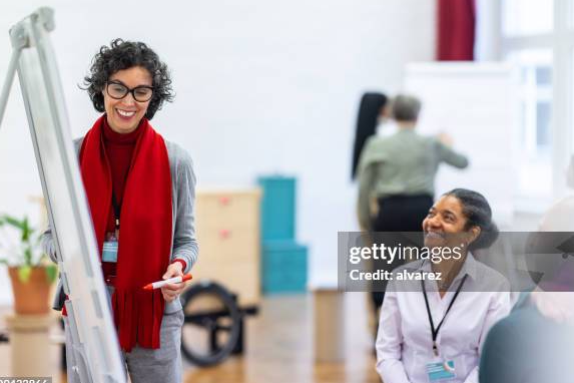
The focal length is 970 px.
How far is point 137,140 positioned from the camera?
2.20 m

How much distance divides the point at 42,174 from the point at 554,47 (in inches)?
230

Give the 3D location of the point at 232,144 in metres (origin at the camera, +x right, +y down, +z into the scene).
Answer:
(-0.44, -0.38, 7.80)

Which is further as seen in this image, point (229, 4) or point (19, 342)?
point (229, 4)

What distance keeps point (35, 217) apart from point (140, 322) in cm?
536

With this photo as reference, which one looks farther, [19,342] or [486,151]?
[486,151]

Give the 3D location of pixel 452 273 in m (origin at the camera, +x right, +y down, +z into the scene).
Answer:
(0.42, 0.21, 2.45)

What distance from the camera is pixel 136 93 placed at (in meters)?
2.17

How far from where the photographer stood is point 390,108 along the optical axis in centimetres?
579

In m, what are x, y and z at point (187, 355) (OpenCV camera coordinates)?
(-0.53, 0.87, 5.17)

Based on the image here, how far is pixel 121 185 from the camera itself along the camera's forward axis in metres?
2.22

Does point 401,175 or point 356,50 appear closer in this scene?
point 401,175

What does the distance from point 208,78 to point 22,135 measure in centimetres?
153

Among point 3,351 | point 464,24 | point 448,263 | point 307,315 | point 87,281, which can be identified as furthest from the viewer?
point 464,24

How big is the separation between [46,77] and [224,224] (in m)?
4.36

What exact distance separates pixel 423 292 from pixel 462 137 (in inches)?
190

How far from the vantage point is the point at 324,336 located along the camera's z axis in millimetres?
5351

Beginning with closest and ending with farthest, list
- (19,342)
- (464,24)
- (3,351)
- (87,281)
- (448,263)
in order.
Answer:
(87,281) → (448,263) → (19,342) → (3,351) → (464,24)

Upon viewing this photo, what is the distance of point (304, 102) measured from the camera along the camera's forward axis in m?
8.00

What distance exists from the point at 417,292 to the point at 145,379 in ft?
2.38

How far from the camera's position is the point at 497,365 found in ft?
7.30

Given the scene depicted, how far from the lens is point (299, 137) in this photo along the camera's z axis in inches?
316

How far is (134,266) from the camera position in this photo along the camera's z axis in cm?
219
